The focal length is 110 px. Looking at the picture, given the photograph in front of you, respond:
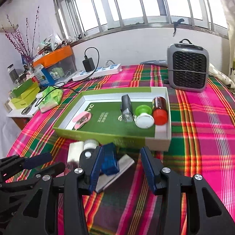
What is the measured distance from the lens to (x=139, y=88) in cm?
25.7

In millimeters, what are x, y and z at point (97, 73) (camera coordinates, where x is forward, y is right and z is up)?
(474, -89, 203)

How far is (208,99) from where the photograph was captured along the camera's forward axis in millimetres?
222

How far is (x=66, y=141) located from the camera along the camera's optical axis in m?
0.228

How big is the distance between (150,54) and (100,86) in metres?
0.402

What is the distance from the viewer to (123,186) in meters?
0.137

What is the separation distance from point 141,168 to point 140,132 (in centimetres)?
6.8

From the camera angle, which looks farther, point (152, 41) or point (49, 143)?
point (152, 41)

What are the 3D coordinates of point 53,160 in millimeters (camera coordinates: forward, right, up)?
(196, -137, -91)

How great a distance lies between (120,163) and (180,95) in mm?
225

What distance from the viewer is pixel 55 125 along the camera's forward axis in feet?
0.747

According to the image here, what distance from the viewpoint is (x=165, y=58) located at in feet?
1.782

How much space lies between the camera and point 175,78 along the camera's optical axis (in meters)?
0.250

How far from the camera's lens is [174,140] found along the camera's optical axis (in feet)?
0.560

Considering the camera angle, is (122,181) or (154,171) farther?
(122,181)

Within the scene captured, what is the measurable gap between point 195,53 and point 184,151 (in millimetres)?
224

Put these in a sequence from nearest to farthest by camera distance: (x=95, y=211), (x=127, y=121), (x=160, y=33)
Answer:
(x=95, y=211), (x=127, y=121), (x=160, y=33)
